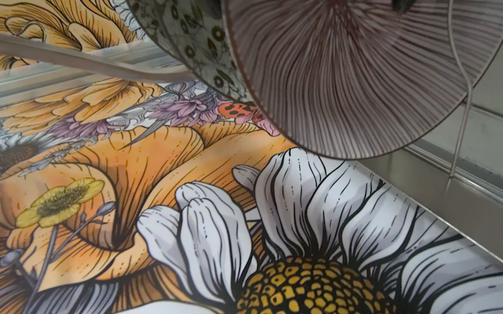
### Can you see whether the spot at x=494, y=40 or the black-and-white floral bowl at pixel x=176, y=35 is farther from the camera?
The black-and-white floral bowl at pixel x=176, y=35

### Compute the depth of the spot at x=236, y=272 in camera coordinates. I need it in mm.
190 mm

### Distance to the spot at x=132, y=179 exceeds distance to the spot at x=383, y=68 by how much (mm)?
177 mm

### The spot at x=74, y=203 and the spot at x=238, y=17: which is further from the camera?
The spot at x=74, y=203

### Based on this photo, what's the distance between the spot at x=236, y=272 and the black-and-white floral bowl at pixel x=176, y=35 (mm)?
134 mm

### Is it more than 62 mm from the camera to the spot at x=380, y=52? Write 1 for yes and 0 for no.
1

